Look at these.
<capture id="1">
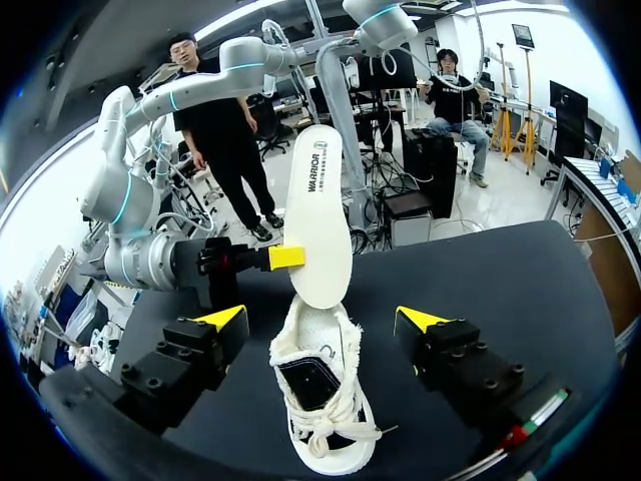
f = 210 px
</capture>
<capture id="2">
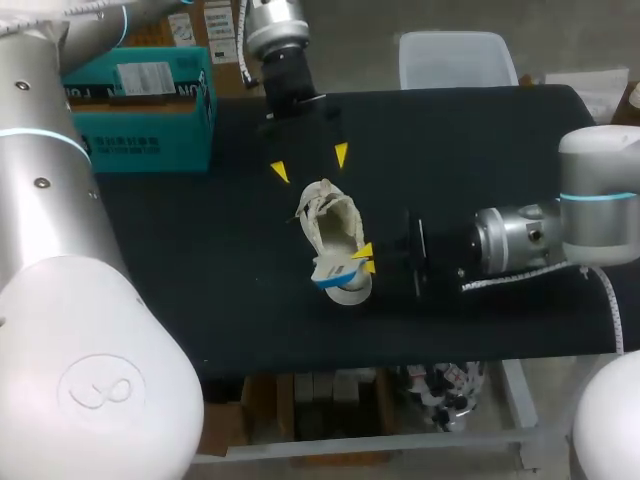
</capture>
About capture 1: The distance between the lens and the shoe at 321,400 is 15.3 centimeters.
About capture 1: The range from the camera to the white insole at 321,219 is 24.6 centimeters.
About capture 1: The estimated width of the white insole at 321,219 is 7.0 centimeters.
